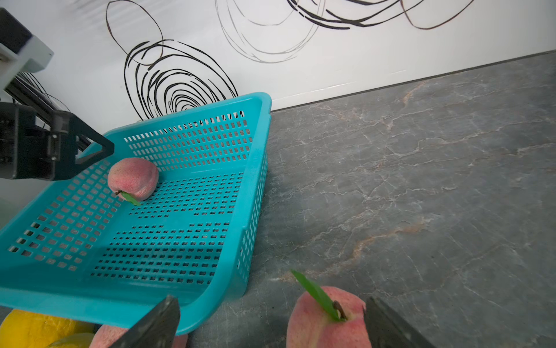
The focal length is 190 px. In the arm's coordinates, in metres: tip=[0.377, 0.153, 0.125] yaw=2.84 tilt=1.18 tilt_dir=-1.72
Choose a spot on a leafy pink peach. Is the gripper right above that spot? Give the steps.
Leafy pink peach: at (327, 326)
Going straight down, the gripper lands at: (302, 304)
Offset right in the picture ≈ 0.017 m
Offset up in the picture ≈ -0.013 m
Picture right, in the arm's axes = (cos(yaw), sin(yaw)) = (cos(2.84), sin(2.84)) = (-0.955, 0.297)
Picture up, in the arm's axes = (-sin(yaw), cos(yaw)) = (-0.297, -0.955)
Move = offset right * picture right + offset up * picture up = 0.017 * (-0.955, 0.297) + (-0.013) * (-0.297, -0.955) = (-0.012, 0.017) m
Goal = tip + move = (0.377, 0.153) + (-0.012, 0.017) = (0.365, 0.170) m
Distance to move = sqrt((-0.012)^2 + 0.017^2) = 0.021 m
Lined up (within 0.02 m)? 0.021 >= 0.02, so no
